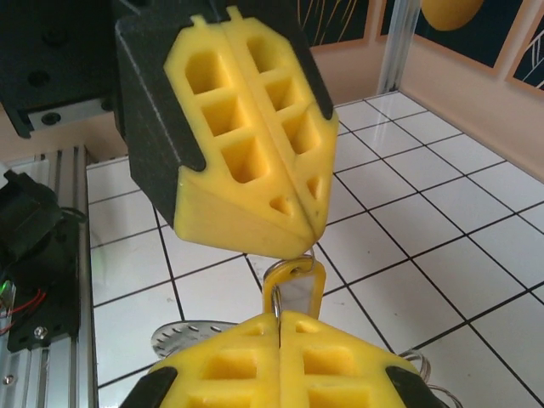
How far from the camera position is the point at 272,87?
91 millimetres

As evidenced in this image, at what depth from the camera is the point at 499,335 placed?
37.3 centimetres

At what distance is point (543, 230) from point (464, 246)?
0.128m

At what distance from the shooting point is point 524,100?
0.582m

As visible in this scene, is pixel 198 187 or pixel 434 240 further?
pixel 434 240

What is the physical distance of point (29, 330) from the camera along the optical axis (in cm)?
37.8

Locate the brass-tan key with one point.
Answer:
(320, 285)

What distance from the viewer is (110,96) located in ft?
0.381

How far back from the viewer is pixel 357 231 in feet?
1.599

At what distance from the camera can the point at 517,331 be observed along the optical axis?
1.229ft

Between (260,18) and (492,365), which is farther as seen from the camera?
(492,365)

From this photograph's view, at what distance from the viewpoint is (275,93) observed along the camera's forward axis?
3.68 inches

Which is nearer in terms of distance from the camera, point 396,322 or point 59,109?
point 59,109

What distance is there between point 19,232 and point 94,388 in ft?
0.587

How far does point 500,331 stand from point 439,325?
66 millimetres

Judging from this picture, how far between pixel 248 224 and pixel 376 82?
34.37 inches

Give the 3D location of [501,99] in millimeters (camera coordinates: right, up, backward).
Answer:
(426, 202, -618)

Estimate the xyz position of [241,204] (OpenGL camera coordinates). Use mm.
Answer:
(-7, 1, -80)
